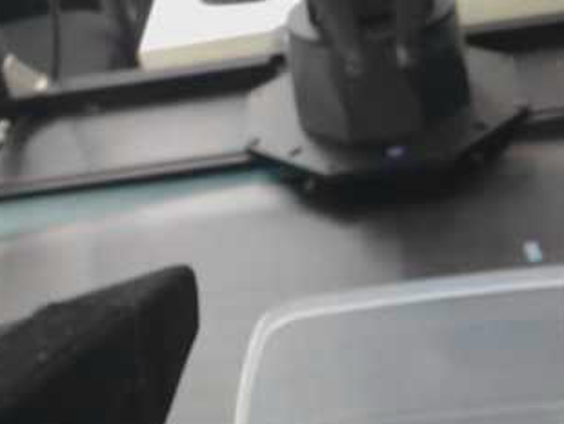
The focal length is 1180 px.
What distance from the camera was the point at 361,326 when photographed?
1.851 ft

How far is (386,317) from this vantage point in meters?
0.56

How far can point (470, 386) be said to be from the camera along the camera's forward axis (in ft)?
1.85

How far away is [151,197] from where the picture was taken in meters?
0.79

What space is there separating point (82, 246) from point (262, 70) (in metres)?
0.24

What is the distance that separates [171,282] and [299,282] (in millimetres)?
537

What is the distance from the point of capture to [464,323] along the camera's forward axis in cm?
56.1

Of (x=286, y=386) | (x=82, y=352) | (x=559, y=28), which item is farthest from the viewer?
(x=559, y=28)

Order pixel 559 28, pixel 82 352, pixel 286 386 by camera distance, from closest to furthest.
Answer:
pixel 82 352 → pixel 286 386 → pixel 559 28

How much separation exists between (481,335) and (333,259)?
0.494 feet

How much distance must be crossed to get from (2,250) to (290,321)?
0.914 ft

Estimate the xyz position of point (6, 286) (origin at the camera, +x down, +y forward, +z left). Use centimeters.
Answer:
(4.6, 73.1, 16.7)

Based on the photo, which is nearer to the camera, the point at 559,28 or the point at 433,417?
the point at 433,417

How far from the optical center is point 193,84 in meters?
0.93

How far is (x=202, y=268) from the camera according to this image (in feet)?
2.33

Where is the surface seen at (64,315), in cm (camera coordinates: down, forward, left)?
(1.1, 12.4, 2.3)

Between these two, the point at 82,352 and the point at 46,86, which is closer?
the point at 82,352

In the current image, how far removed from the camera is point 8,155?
0.89 m

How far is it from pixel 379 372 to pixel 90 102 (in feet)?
1.48

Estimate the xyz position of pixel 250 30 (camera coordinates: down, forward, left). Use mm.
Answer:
(-170, 1114, 29)

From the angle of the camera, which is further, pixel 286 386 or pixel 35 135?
pixel 35 135

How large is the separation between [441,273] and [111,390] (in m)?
0.55

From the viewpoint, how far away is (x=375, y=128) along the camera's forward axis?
74.8 centimetres
